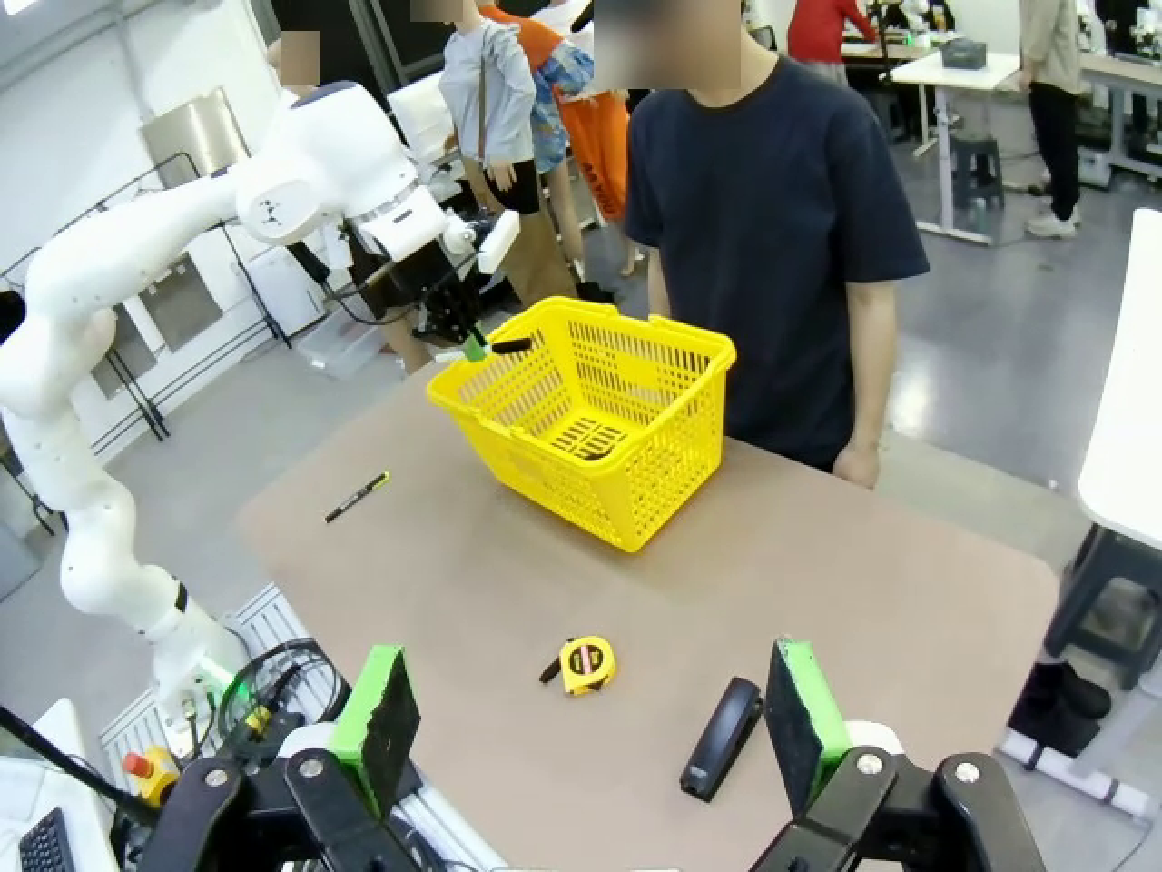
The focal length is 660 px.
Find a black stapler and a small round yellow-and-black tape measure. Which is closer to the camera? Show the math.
Black stapler: pixel (718, 738), depth ≈ 55.3 cm
Small round yellow-and-black tape measure: pixel (587, 665), depth ≈ 68.3 cm
Compare the depths: 55.3 < 68.3
Answer: black stapler
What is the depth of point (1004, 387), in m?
2.080
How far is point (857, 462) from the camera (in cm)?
95.8
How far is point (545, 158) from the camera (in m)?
2.437
